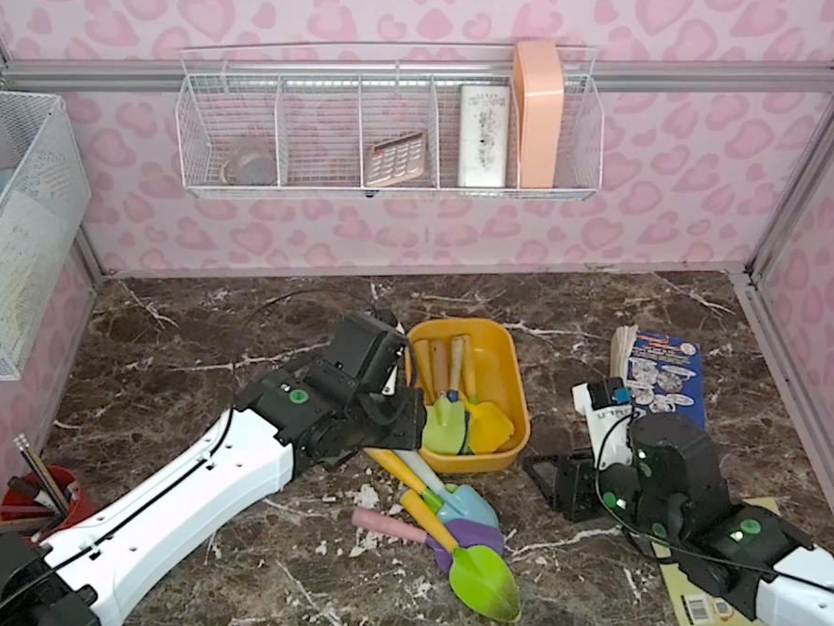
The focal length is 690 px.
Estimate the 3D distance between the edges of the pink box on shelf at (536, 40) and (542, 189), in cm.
18.5
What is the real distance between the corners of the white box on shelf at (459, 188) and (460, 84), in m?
0.14
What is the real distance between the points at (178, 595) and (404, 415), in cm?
40.7
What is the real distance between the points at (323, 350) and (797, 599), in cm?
75.4
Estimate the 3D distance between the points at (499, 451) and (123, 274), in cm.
75.9
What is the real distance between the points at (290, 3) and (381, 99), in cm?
17.4
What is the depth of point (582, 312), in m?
1.18
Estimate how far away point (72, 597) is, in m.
0.42
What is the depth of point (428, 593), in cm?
87.5
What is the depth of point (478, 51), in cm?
96.6
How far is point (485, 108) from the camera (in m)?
0.94
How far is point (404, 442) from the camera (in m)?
0.71
